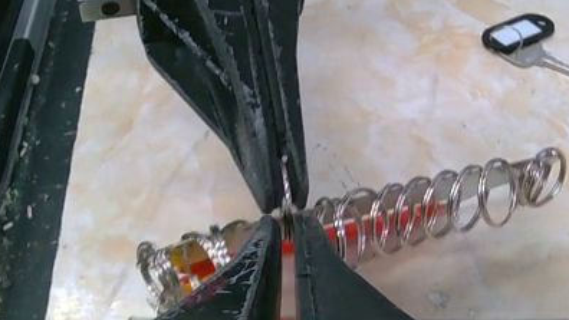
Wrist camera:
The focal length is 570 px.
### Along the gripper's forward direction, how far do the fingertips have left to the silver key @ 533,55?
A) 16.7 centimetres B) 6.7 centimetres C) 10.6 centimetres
A)

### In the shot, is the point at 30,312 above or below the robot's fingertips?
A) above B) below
B)

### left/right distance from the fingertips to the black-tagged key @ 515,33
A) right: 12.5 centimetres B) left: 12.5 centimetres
A)

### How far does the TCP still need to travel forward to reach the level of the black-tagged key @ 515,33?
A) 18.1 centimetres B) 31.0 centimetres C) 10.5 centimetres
A)

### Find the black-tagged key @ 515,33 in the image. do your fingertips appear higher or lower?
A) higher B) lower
B)

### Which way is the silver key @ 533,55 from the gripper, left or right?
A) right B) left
A)

